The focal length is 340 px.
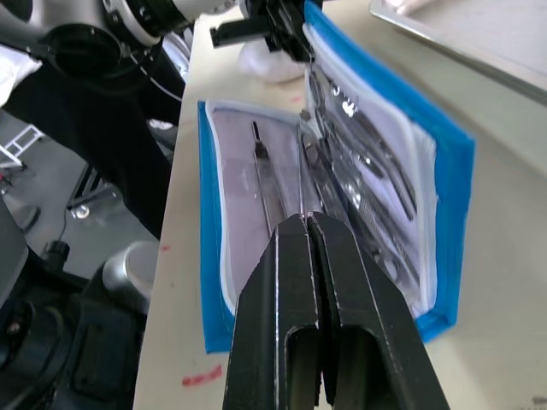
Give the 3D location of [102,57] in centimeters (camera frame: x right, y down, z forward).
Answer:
(-16.5, -14.3, 32.2)

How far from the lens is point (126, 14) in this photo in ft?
0.96

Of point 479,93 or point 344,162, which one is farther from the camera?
point 479,93

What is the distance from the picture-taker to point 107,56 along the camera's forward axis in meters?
0.32

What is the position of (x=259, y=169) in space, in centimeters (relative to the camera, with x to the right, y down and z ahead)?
(-0.8, -2.0, 19.5)

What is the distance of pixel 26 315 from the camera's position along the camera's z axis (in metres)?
0.31

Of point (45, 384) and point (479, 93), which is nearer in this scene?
point (479, 93)

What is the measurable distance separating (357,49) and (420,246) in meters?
0.09

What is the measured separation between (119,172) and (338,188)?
30.69 inches

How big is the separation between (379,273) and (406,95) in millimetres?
75

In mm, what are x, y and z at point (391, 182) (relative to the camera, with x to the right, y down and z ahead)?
(48, -9, 136)

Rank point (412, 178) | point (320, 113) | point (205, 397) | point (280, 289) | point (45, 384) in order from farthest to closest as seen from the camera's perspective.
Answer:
point (45, 384), point (320, 113), point (205, 397), point (412, 178), point (280, 289)

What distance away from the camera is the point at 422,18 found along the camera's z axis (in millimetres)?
302

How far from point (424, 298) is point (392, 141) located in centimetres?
6.4

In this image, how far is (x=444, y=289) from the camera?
13.0 centimetres

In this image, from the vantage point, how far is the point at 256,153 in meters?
0.20

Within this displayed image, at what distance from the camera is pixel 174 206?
0.868 feet

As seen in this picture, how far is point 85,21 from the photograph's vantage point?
0.29 meters

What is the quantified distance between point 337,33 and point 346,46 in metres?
0.01

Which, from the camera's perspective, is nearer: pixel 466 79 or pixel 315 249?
pixel 315 249

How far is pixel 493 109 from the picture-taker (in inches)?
7.90

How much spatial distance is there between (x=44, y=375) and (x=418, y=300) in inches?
12.27

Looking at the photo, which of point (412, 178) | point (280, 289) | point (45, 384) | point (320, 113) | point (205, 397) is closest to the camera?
point (280, 289)
